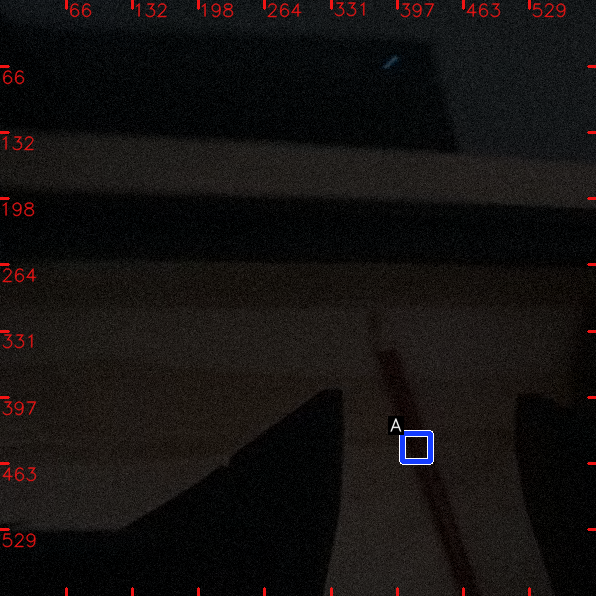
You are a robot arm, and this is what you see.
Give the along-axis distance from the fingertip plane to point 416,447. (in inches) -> 4
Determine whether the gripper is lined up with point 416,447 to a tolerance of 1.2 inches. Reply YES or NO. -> NO
